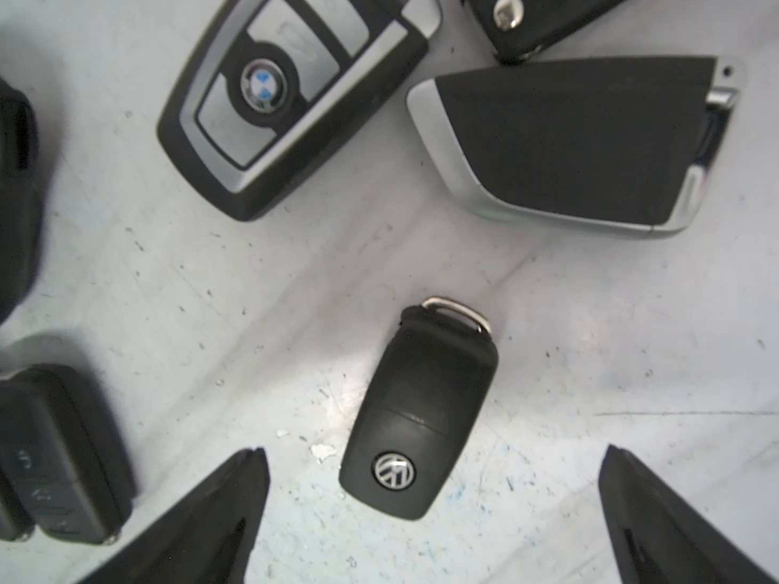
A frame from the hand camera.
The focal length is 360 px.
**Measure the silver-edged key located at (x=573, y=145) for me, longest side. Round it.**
0.07 meters

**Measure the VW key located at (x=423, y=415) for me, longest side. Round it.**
0.07 meters

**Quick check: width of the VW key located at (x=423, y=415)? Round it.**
0.03 meters

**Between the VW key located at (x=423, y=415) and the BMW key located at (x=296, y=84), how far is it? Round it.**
0.09 meters

